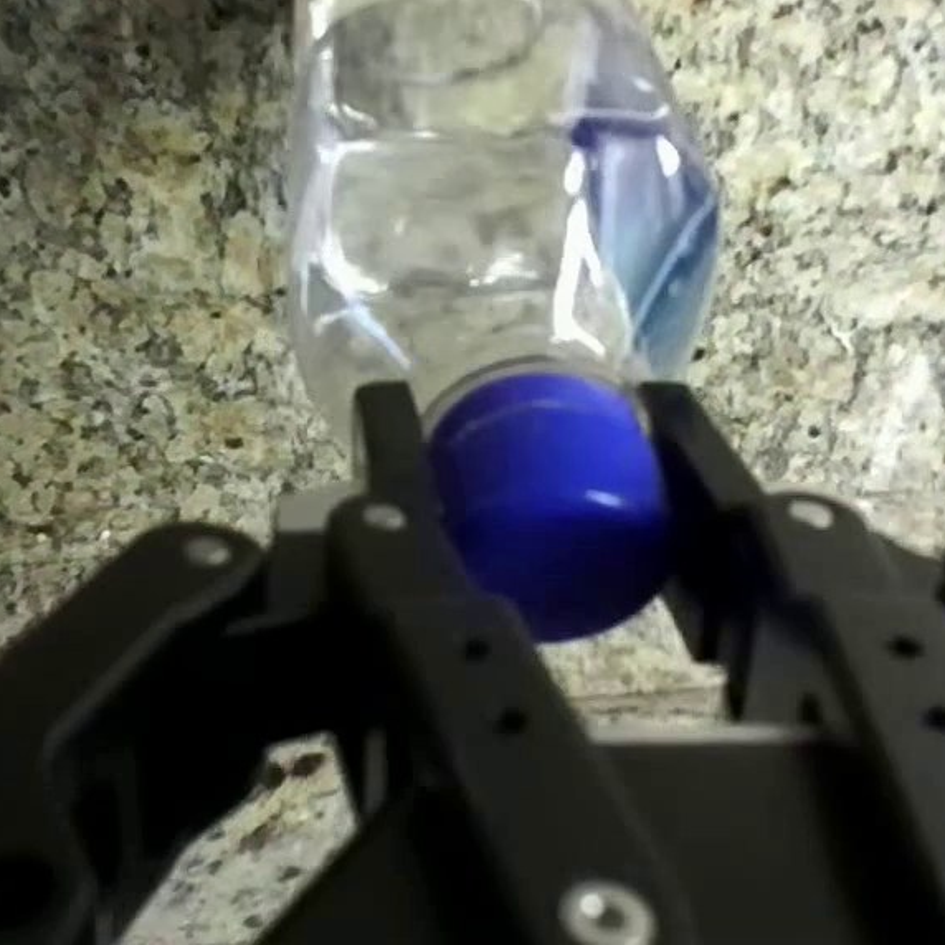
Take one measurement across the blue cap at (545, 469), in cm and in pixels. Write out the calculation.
Real size ~ 3.2 cm
Edge pixels: (525, 373), (582, 636)
Size in the image = sqrt((582 - 525)**2 + (636 - 373)**2) = 269 px
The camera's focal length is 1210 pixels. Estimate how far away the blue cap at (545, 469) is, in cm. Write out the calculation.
Distance from the camera = focal length * real size / size in the image = 1210 * 3.2 / 269 = 14.4 cm
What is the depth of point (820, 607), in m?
0.105
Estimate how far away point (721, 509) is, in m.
0.135
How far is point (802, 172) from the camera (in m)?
0.366
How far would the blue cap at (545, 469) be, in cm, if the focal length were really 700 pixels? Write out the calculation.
Distance from the camera = focal length * real size / size in the image = 700 * 3.2 / 269 = 8.3 cm
